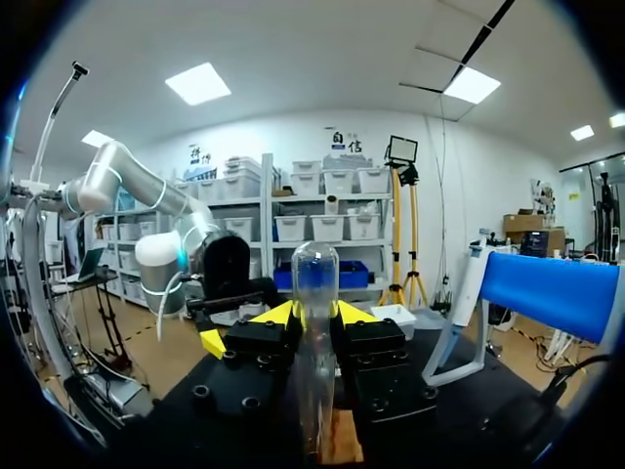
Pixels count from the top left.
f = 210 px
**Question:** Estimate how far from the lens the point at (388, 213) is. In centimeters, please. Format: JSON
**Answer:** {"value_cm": 209.2}

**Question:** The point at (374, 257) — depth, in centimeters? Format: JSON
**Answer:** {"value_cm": 229.2}

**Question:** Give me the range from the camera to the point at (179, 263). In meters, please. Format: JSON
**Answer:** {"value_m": 0.323}

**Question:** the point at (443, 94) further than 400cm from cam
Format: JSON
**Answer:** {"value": false}

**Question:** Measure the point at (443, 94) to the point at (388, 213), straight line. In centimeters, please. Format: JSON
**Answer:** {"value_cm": 168.5}

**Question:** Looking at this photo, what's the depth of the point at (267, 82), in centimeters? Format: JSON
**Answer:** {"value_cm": 175.3}

